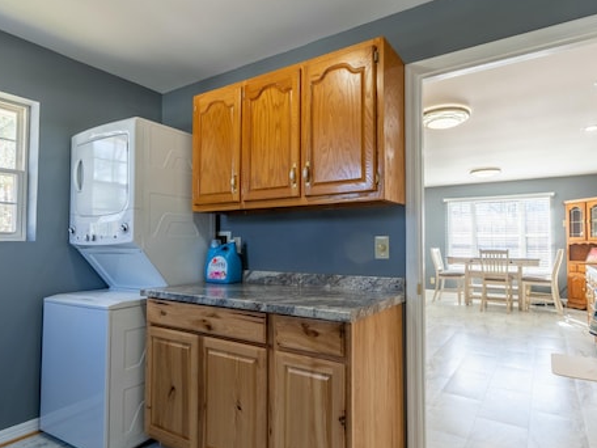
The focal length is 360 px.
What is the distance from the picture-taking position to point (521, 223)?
6.84 meters

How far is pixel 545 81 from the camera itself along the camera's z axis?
104 inches

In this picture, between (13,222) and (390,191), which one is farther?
(13,222)

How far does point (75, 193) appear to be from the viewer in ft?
7.99

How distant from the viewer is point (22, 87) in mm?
2334

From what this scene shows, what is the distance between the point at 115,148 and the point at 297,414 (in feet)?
5.91

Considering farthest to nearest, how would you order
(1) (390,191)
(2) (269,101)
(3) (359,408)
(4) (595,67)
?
(4) (595,67) → (2) (269,101) → (1) (390,191) → (3) (359,408)

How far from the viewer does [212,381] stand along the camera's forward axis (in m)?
1.72

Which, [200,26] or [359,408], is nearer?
[359,408]

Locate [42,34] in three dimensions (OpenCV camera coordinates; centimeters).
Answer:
(-152, -113, 227)

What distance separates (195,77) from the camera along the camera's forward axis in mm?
2822

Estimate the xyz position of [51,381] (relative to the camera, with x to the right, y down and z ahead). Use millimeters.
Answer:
(-1460, 941, 2233)

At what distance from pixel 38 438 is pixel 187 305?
1.40 m

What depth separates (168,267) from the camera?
7.53 ft

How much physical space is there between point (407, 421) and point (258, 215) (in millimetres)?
1500

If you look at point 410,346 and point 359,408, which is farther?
point 410,346

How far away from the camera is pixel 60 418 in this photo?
2153 mm

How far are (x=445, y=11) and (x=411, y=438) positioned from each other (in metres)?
2.16

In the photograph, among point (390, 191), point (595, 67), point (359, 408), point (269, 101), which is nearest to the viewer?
point (359, 408)

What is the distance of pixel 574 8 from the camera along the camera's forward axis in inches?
58.6

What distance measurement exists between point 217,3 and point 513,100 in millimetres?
2482

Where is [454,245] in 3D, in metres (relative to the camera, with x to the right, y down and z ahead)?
(3.35, 0.46, 7.54)

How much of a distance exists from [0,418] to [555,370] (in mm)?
4132
